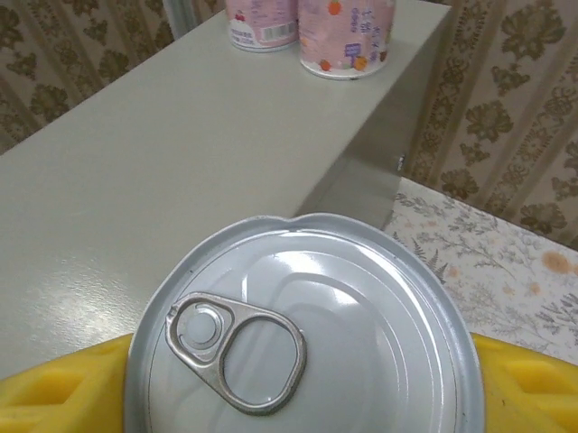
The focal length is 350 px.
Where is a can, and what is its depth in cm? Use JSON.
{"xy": [344, 33], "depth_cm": 25.2}
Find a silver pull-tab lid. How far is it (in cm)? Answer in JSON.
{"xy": [203, 345], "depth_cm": 7.6}
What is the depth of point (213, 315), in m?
0.078
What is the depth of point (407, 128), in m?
0.410
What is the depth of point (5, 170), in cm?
23.6
